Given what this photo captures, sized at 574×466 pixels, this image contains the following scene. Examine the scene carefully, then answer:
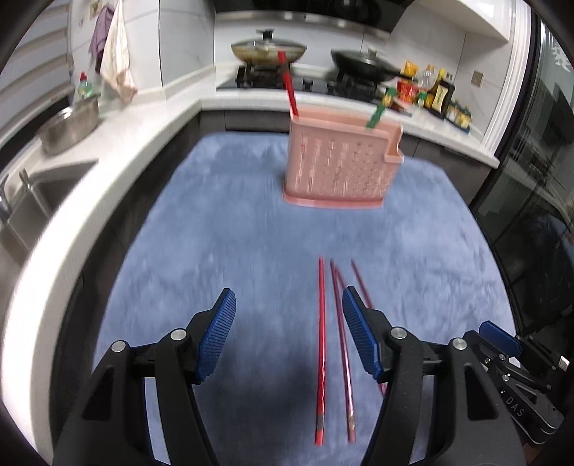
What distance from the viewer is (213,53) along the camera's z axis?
0.858 meters

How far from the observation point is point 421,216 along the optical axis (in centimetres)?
37.8

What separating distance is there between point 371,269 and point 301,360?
159 mm

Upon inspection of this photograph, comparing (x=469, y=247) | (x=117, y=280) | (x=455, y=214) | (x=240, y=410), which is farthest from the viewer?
(x=455, y=214)

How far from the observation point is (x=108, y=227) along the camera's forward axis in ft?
0.960

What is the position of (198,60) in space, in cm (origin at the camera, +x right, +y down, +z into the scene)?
(-40.8, -79.0, 71.5)

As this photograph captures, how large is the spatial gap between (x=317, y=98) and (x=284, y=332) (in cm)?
69.5

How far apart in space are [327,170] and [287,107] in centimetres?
43.1

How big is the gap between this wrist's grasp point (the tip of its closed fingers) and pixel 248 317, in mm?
133

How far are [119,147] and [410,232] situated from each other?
61.8 cm

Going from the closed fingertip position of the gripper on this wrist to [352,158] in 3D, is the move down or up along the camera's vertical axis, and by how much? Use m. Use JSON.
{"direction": "up", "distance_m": 0.141}

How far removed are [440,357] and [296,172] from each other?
0.298 m

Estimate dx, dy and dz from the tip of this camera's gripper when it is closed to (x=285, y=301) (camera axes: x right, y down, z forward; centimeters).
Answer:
(-0.2, 4.8, 12.5)

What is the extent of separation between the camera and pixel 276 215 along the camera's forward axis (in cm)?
34.3

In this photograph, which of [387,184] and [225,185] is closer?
[387,184]

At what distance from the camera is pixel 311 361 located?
8.29 inches

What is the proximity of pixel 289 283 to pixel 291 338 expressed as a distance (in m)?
0.071

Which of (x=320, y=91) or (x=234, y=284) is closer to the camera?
(x=234, y=284)

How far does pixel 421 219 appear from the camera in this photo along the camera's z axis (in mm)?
372

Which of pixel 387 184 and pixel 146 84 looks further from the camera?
pixel 146 84

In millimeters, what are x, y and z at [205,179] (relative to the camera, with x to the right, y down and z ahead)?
(-154, -100, 386)

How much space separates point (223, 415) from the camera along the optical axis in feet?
0.531

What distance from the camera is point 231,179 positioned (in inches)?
15.43

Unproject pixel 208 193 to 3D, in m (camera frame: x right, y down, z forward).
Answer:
(-0.137, -0.069, 0.364)

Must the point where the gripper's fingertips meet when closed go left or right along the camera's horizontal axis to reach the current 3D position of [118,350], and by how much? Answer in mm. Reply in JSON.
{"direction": "left", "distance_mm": 65}

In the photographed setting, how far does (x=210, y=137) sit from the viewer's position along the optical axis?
19.35 inches

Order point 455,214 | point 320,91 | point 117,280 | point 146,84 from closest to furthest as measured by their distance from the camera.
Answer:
point 117,280, point 455,214, point 146,84, point 320,91
